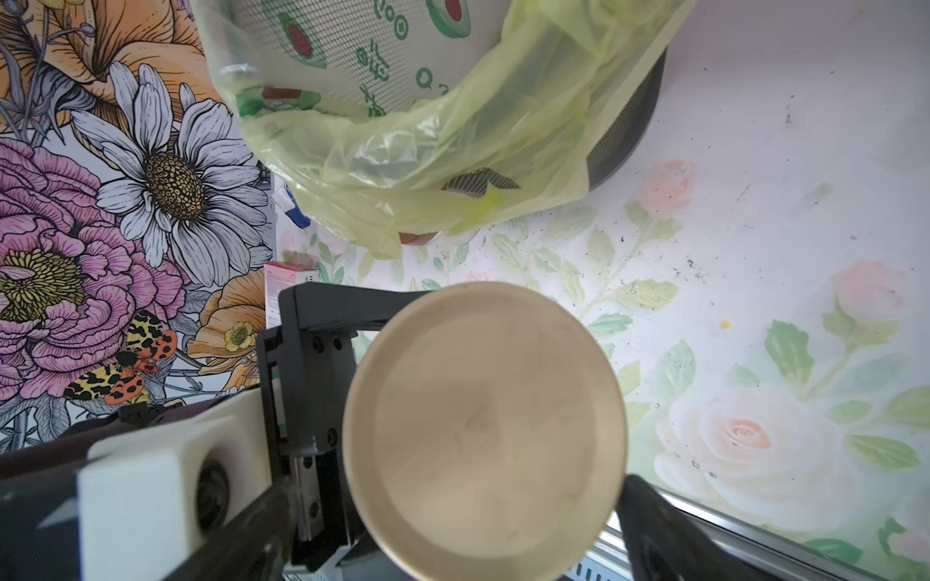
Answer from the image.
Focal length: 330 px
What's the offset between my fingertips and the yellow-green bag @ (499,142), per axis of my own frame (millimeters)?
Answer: 14 to the right, 84 up, 62 forward
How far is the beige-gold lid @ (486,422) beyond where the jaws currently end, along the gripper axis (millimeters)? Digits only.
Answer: 8
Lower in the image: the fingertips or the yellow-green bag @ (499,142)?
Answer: the fingertips
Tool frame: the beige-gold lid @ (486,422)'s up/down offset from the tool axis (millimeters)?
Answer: 17 up
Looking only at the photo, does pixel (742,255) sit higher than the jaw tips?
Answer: yes
